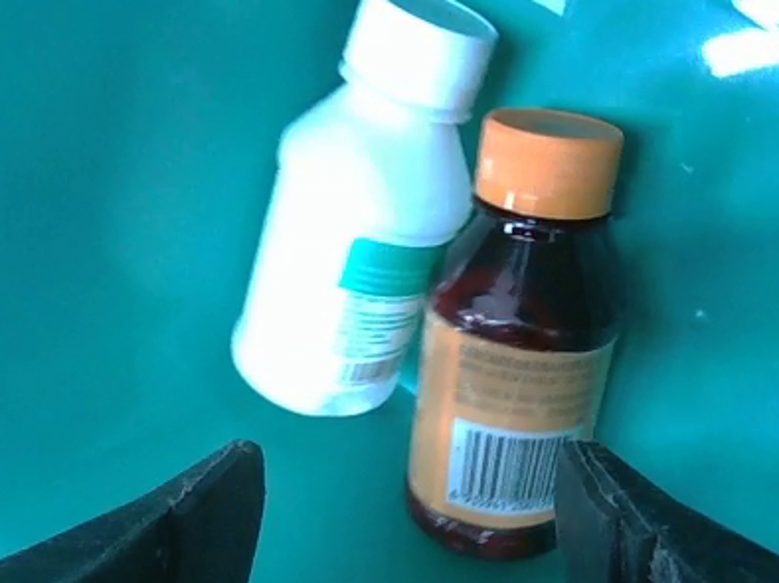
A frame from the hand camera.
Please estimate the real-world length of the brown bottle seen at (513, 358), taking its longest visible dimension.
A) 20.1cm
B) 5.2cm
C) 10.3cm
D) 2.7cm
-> C
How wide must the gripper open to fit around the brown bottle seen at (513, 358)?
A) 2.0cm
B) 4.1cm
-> B
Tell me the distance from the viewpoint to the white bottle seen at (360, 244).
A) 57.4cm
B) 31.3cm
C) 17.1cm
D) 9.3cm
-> C
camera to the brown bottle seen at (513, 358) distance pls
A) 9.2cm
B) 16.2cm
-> B
